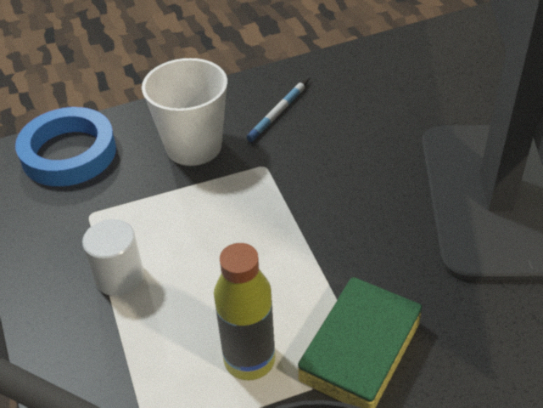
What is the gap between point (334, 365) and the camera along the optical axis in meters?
0.641

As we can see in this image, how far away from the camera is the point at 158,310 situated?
721 millimetres

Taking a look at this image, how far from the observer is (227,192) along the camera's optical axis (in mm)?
827

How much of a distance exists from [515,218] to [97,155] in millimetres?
449

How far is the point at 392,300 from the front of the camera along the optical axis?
2.251 ft

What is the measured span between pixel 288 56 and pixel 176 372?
70.39 inches

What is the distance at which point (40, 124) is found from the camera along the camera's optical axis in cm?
88.3

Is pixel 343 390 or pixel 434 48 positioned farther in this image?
pixel 434 48

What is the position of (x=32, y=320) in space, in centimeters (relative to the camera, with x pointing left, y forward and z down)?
(22.5, 72.0, 10.9)

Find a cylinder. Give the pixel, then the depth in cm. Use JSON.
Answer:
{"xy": [114, 257], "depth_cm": 69.5}

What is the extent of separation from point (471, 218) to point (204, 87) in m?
0.326

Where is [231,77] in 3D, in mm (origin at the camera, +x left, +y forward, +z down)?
(51, 971, -160)

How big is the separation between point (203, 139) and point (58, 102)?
1526mm

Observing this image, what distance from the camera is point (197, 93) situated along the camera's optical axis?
87.1 cm

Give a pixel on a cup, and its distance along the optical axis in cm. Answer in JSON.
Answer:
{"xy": [192, 125], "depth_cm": 80.6}

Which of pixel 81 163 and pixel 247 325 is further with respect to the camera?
pixel 81 163

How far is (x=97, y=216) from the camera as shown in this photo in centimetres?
81.0

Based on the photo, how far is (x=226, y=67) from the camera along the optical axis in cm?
232.4

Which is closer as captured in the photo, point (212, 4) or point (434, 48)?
point (434, 48)
